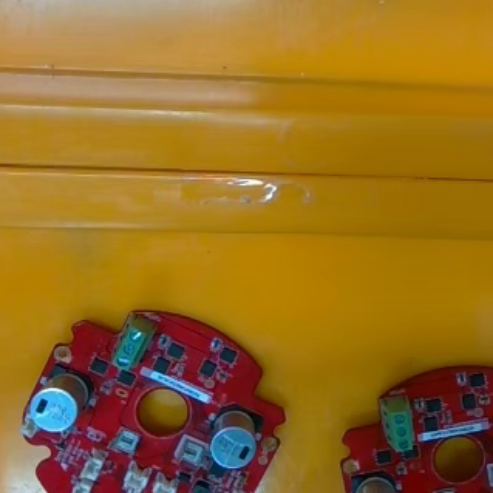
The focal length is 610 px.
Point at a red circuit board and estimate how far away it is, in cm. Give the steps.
Pixel: (206, 370)
Opposite edges: (42, 372), (260, 481)
Apparent size = sqrt((260 - 42)^2 + (481 - 372)^2) = 244 px
Actual size ≈ 9.2 cm
Distance from the camera = focal length * actual size / apparent size = 610 * 9.2 / 244 = 23.0 cm
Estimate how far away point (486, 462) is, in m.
0.238
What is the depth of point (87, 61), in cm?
20.0
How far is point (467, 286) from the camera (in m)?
0.225
